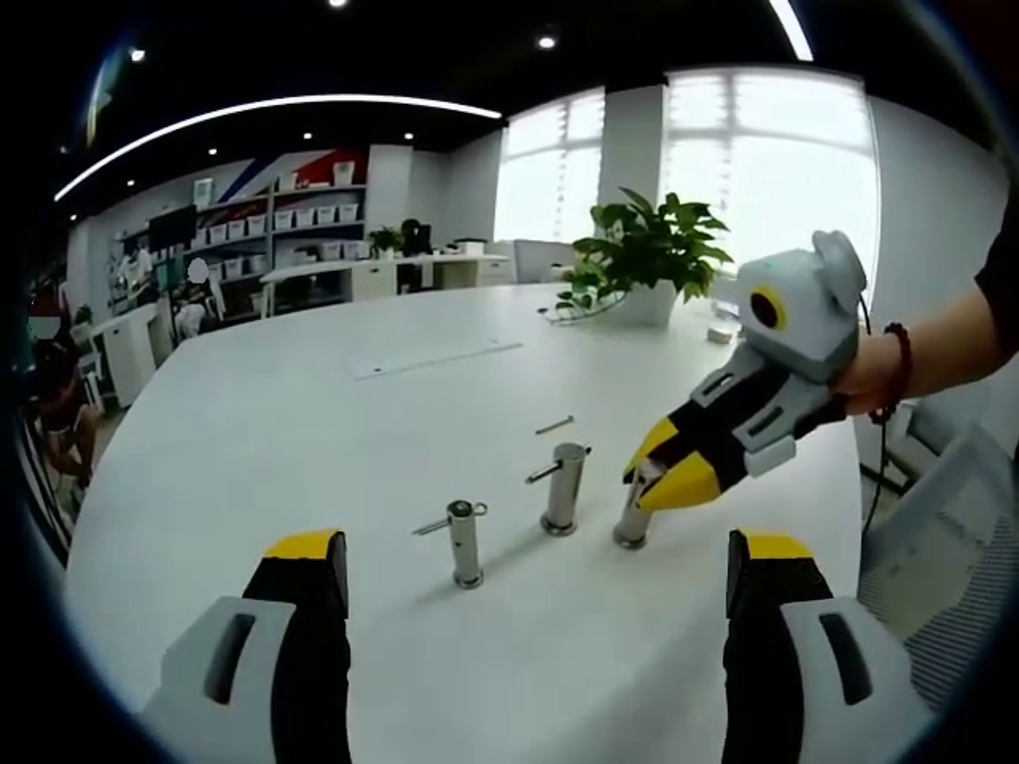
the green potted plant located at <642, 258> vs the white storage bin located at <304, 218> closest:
green potted plant
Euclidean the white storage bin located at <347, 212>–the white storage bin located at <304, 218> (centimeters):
66.9
